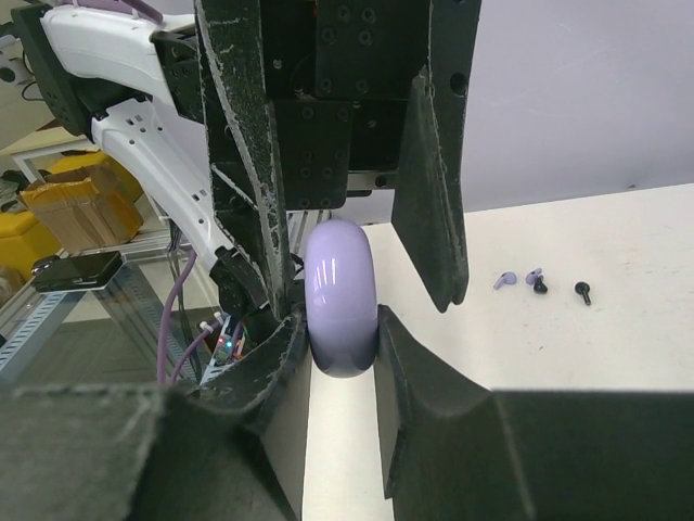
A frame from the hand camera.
### Can you tell me whether the lavender case seen at <339, 293> or point <619, 327> is closer to the camera? Answer in a sentence.
Between the lavender case seen at <339, 293> and point <619, 327>, the one more in the foreground is the lavender case seen at <339, 293>.

### Can you tell me whether point <287, 481> or point <605, 334> is closer to the camera? Answer in a sentence.
Between point <287, 481> and point <605, 334>, the one more in the foreground is point <287, 481>.

### Can you tell me whether point <141, 83> or point <285, 365> is closer to the camera? Answer in a sentence.
Between point <141, 83> and point <285, 365>, the one more in the foreground is point <285, 365>.

### Can you tell me whether point <357, 36> or point <626, 318> is closer to the camera? Answer in a sentence.
Between point <357, 36> and point <626, 318>, the one more in the foreground is point <357, 36>.

### Could you work out the distance between the lavender case seen at <339, 293> and point <605, 334>? No need to be exact. Answer in a sentence.
The distance from the lavender case seen at <339, 293> to point <605, 334> is 444 millimetres.

### Not the pixel distance, the real one: how far is point <141, 83> from point <287, 481>? No need to be exact. Tell me briefly.
The Euclidean distance from point <141, 83> to point <287, 481> measures 352 millimetres.

